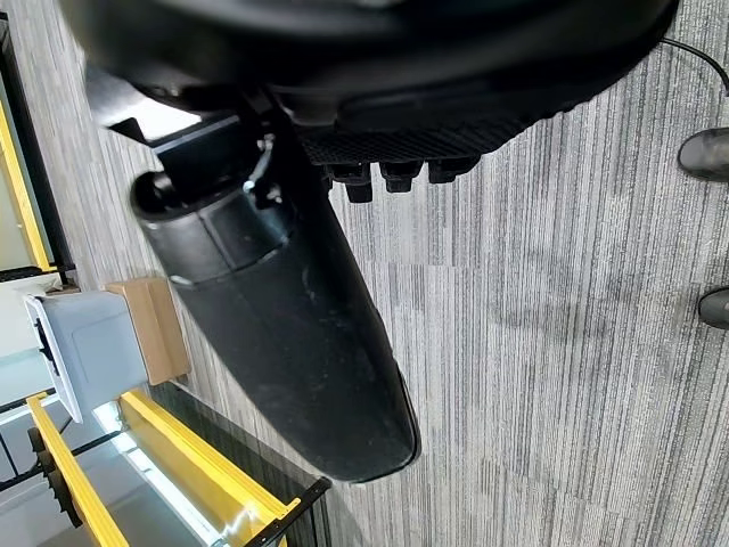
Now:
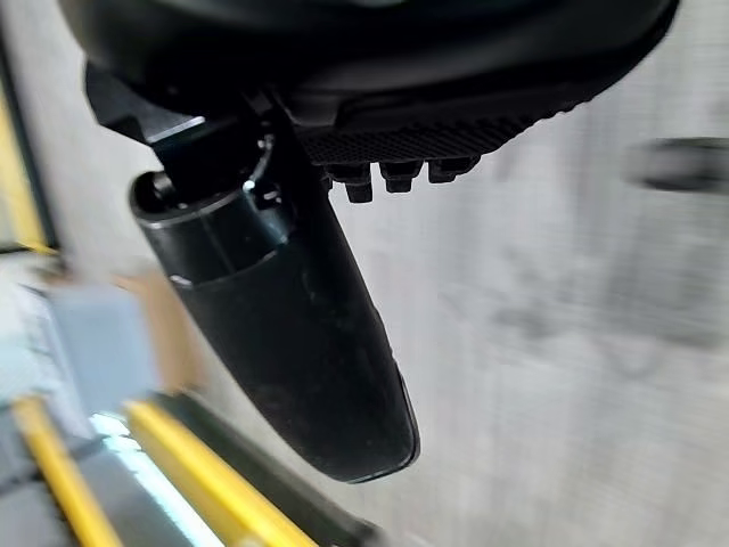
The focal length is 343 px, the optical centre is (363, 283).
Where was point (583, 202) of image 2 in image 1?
[435, 195]
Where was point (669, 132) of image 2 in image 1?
hidden
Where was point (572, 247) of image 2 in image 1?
[433, 229]
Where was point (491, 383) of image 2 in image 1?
[396, 342]
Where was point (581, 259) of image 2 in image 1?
[439, 237]
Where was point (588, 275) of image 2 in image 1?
[445, 249]
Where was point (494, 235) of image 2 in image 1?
[385, 224]
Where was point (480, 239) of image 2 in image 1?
[376, 229]
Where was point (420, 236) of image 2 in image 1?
hidden
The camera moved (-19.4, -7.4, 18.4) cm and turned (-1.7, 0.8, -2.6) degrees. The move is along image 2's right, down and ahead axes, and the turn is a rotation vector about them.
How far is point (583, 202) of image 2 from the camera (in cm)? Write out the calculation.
Match in image 1: (435, 195)
Lens distortion: small
Without the rotation = (435, 195) rotated by (1.7, -0.8, 2.6) degrees = (435, 188)
Parallax in x = 435 − 583 = -148 px
Pixels from centre = 435 − 363 = 72 px
Depth = (focal length × move right − pixels from centre × move ahead) / parallax = (343 × (-19.4) − 72 × 18.4) / (-148) = (-6654.2 − 1324.8) / (-148) = -7979 / (-148) = 53.9 cm
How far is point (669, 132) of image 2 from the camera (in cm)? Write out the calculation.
Match in image 1: hidden, so can't triangulate
Depth by eye ≈ 46.3 cm
